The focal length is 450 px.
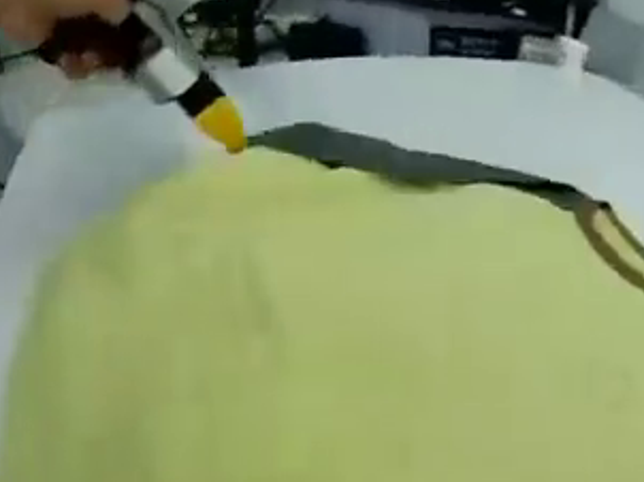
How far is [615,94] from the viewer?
0.794 m

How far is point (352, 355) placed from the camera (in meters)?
0.208

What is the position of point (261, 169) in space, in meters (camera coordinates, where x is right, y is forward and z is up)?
(-0.049, 0.370, 0.060)

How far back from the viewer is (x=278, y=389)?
19.1 centimetres

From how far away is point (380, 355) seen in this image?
0.683 feet

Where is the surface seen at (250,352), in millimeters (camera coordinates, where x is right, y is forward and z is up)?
(-34, 209, -53)

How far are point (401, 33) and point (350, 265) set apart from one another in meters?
2.280

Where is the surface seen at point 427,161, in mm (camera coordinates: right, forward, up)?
(93, 390, 73)

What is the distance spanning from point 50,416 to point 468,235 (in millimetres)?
268

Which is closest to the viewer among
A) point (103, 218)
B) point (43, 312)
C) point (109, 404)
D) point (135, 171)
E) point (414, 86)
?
point (109, 404)

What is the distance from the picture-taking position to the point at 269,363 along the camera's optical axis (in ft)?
0.669

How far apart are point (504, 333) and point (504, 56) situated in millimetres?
2458

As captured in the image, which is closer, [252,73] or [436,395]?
[436,395]

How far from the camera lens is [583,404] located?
180 mm

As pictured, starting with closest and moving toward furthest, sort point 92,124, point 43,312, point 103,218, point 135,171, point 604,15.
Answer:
point 43,312, point 103,218, point 135,171, point 92,124, point 604,15

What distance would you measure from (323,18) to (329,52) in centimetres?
31.7

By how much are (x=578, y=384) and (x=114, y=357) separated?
23.4 centimetres

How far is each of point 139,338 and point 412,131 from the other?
34.7cm

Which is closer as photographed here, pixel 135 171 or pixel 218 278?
pixel 218 278

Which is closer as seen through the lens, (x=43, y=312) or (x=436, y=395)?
(x=436, y=395)

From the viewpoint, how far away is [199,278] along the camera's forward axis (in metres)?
0.256

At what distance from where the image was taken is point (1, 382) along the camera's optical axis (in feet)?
0.618

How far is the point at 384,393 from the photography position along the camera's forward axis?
0.190m
